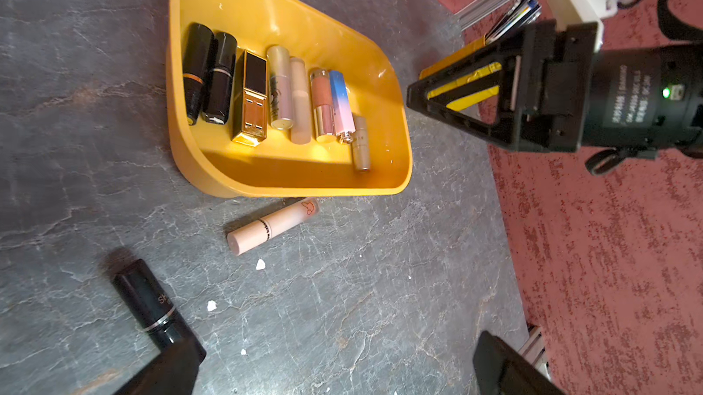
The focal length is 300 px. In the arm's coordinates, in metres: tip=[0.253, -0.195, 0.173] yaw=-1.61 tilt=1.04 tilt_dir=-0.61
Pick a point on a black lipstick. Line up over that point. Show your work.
Black lipstick: pixel (148, 305)
Where the gripper would land: (187, 324)
Error right in the image ~ -0.025 m
Error up in the image ~ 0.011 m
Image right, in the arm's axes = (cos(yaw), sin(yaw)) = (cos(-1.61), sin(-1.61)) = (-0.039, -0.999)
Image up, in the arm's axes = (-sin(yaw), cos(yaw)) = (0.999, -0.039)
Move = error right * image right + error up * image up = -0.025 * (-0.039, -0.999) + 0.011 * (0.999, -0.039) = (0.012, 0.025) m
Target = tip + move = (0.253, -0.195) + (0.012, 0.025) = (0.265, -0.170) m
Length of the move = sqrt(0.012**2 + 0.025**2) = 0.028 m
Already lined up (within 0.02 m)? 0.028 >= 0.02, so no
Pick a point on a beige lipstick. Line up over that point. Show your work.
Beige lipstick: pixel (273, 226)
Where the gripper would land: (187, 324)
Error right in the image ~ 0.057 m
Error up in the image ~ 0.069 m
Image right, in the arm's axes = (cos(yaw), sin(yaw)) = (cos(-1.61), sin(-1.61)) = (-0.039, -0.999)
Image up, in the arm's axes = (-sin(yaw), cos(yaw)) = (0.999, -0.039)
Move = error right * image right + error up * image up = 0.057 * (-0.039, -0.999) + 0.069 * (0.999, -0.039) = (0.067, -0.060) m
Target = tip + move = (0.253, -0.195) + (0.067, -0.060) = (0.320, -0.255) m
Length of the move = sqrt(0.067**2 + (-0.060)**2) = 0.090 m
Already lined up (within 0.02 m)? 0.090 >= 0.02, so no
